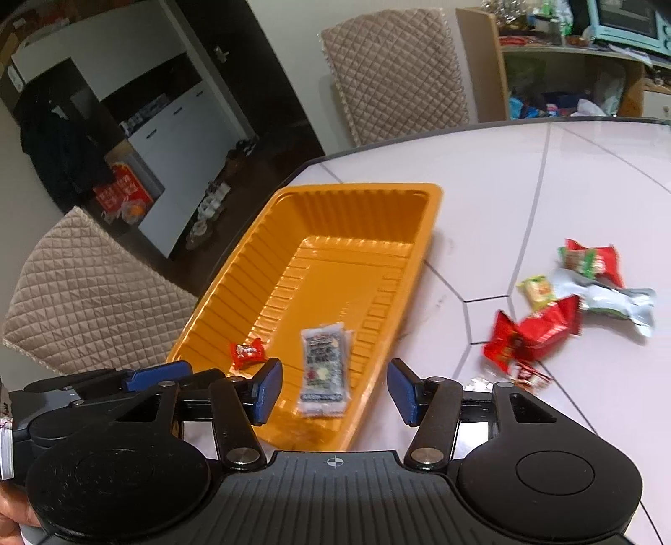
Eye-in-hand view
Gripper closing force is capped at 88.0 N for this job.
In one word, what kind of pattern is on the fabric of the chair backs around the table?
Quilted
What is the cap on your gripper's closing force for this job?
88.0 N
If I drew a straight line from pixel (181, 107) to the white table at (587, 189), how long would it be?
273.5 cm
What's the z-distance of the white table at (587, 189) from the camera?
29.6 cm
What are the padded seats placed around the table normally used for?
They are normally used for sitting on at the table.
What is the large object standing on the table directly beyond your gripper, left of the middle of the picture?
It is an orange plastic tray with a couple of wrapped items inside.
